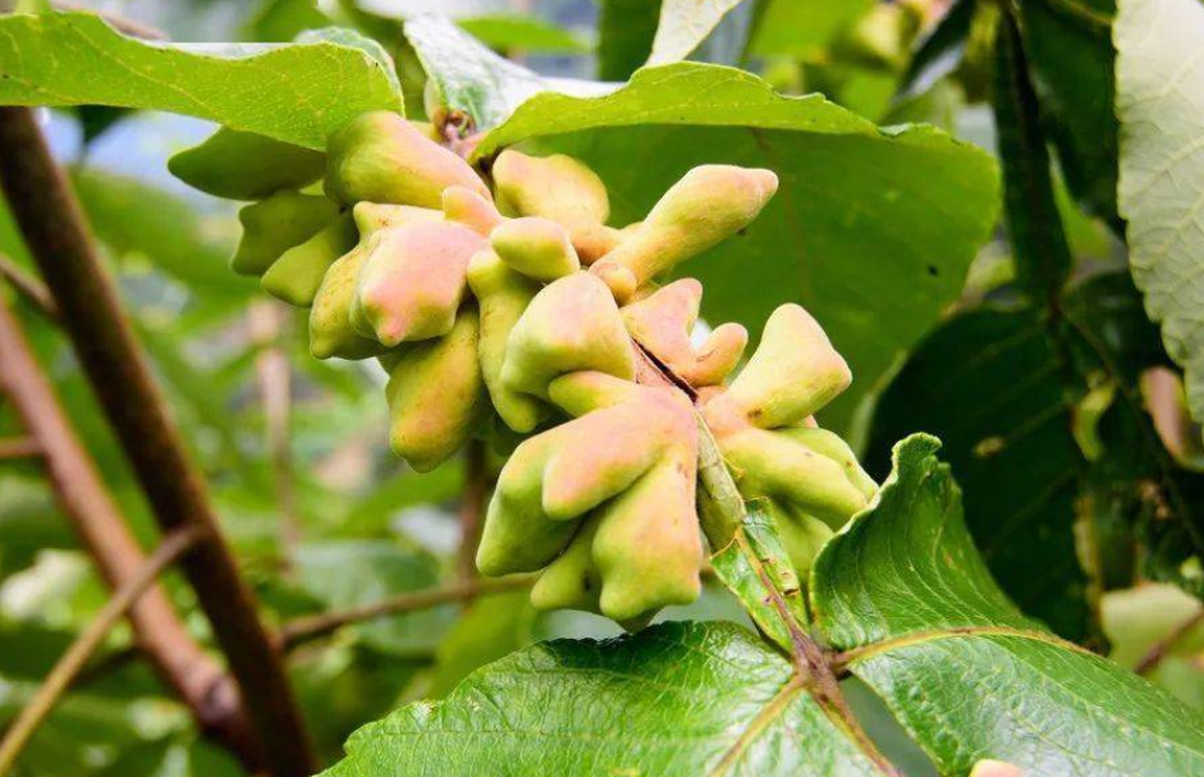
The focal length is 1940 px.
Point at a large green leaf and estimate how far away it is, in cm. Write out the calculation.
Position in the image: (820, 216)
Opposite edges: (540, 94), (962, 274)
Span in the image = √((962 − 540)² + (274 − 94)²) = 459 px
True span ≈ 8.0 cm
Depth = focal length × true span / span in the image = 1940 × 8.0 / 459 = 33.8 cm
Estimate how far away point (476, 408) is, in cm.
27.3
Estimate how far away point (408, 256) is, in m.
0.26
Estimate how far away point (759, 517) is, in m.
0.27
